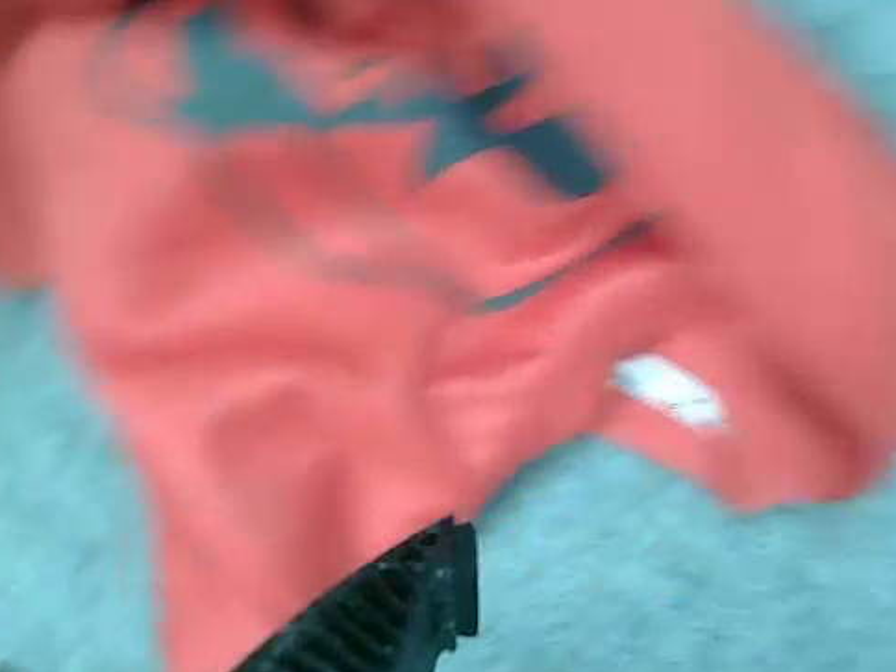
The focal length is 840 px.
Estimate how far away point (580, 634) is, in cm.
26.6
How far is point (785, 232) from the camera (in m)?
0.223
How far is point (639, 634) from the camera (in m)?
0.267
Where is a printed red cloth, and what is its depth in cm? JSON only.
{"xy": [417, 315], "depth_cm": 22.3}
